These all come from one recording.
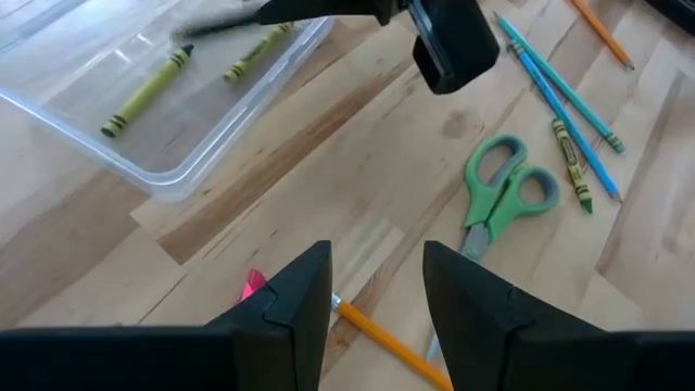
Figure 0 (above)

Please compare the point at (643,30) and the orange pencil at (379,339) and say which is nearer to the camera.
the orange pencil at (379,339)

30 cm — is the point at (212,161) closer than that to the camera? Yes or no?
yes

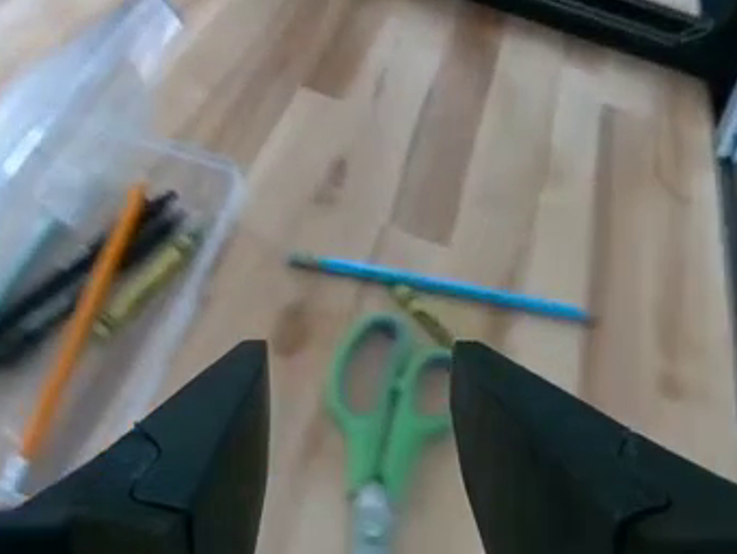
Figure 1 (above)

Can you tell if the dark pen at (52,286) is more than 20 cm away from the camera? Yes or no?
yes

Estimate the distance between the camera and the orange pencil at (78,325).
32.8 cm

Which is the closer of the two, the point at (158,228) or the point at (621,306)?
the point at (158,228)

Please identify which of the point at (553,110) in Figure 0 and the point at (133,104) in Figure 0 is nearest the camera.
the point at (133,104) in Figure 0

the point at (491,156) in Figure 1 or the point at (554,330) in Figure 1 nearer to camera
the point at (554,330) in Figure 1

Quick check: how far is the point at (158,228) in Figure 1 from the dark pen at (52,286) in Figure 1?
6.7 cm

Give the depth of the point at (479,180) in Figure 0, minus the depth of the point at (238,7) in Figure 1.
-27.5 cm

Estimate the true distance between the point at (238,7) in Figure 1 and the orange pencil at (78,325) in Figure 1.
32.5 cm

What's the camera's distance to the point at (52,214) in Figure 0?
19.4 cm

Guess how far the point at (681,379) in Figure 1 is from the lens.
41.8 cm

